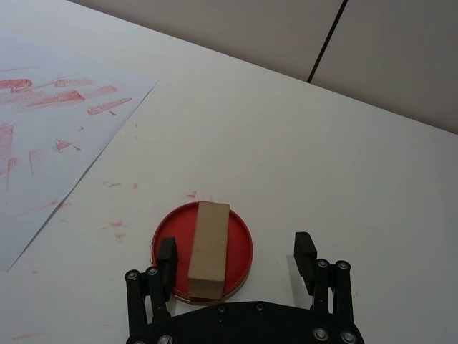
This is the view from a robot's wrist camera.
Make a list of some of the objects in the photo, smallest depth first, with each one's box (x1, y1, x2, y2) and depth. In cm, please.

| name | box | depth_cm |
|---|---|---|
| wooden block | [188, 202, 230, 300] | 15.3 |
| red round ink pad | [151, 202, 253, 302] | 20.1 |
| white paper sheet | [0, 31, 155, 270] | 25.1 |

